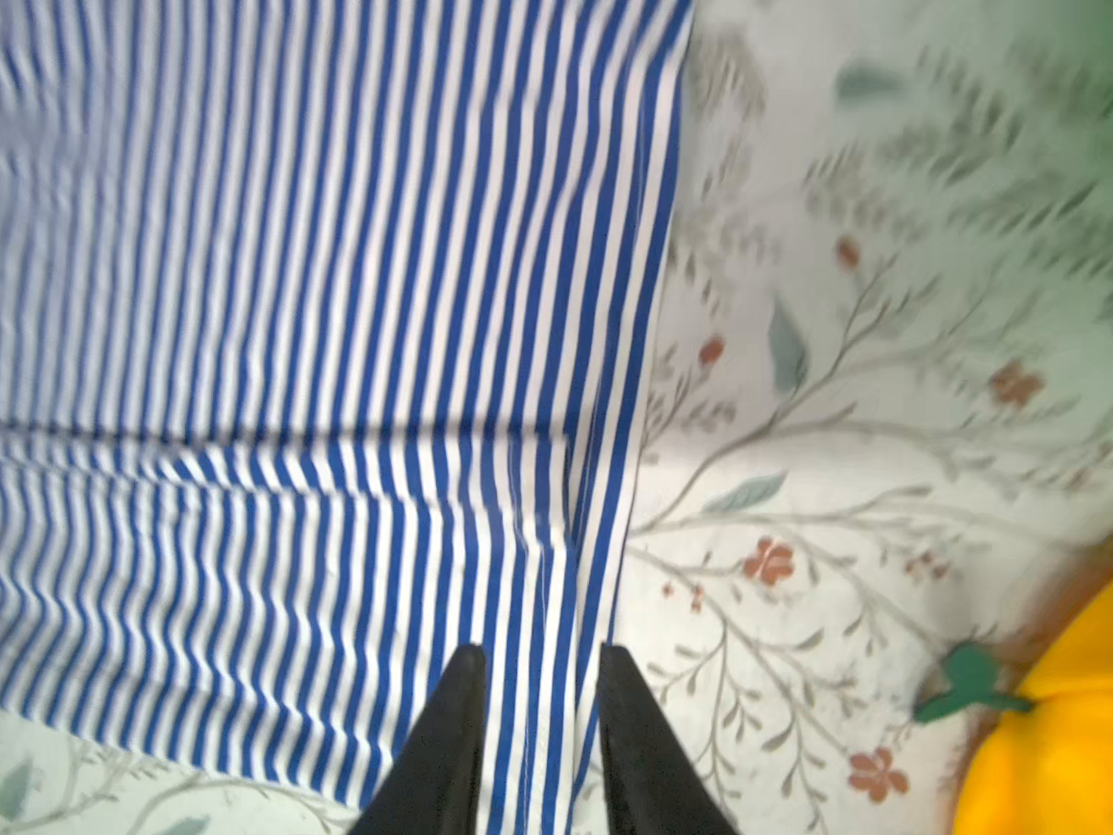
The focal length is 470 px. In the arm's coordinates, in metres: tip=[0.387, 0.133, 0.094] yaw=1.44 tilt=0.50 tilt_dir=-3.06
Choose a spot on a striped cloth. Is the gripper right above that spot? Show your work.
Striped cloth: at (270, 248)
Where the gripper would land: (567, 570)
Error right in the image ≈ -0.108 m
Error up in the image ≈ 0.108 m
Image right, in the arm's axes = (cos(yaw), sin(yaw)) = (cos(1.44), sin(1.44)) = (0.130, 0.991)
Image up, in the arm's axes = (-sin(yaw), cos(yaw)) = (-0.991, 0.130)
Move = error right * image right + error up * image up = -0.108 * (0.130, 0.991) + 0.108 * (-0.991, 0.130) = (-0.121, -0.093) m
New position = tip + move = (0.387, 0.133) + (-0.121, -0.093) = (0.266, 0.040) m
Distance to move = sqrt((-0.121)^2 + (-0.093)^2) = 0.153 m
Lined up (within 0.02 m)? 0.153 >= 0.02, so no
